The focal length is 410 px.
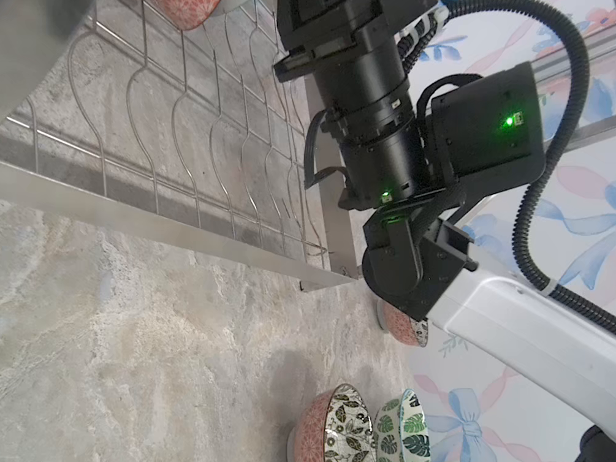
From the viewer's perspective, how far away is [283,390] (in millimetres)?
392

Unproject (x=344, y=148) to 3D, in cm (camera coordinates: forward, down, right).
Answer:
(32.9, -5.5, 2.4)

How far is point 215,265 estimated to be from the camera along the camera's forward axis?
1.145 ft

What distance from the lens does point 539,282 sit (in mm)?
343

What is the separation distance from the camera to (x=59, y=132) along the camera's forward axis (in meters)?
0.246

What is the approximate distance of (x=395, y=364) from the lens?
70.6cm

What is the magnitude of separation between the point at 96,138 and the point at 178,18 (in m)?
0.096

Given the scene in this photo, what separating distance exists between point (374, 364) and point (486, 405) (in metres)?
0.296

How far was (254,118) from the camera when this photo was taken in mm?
478

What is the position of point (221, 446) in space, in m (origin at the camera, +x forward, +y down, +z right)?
(0.295, 0.157, -0.067)

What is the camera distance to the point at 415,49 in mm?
324

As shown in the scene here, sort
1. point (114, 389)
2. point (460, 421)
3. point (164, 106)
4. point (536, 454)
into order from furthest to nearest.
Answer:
point (460, 421) > point (536, 454) > point (164, 106) > point (114, 389)

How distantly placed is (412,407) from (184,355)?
407 mm

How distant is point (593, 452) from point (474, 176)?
235 millimetres

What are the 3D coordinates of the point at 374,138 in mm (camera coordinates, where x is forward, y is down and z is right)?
(317, -59, 44)

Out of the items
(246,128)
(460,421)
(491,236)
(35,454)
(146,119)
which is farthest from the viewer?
(491,236)

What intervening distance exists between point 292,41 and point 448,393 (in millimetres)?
721

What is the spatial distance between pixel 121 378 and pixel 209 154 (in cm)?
21.4

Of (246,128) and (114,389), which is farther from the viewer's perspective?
(246,128)

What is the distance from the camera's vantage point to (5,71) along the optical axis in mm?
113

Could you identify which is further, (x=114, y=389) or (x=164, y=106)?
(x=164, y=106)

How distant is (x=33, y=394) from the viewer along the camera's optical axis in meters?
0.185
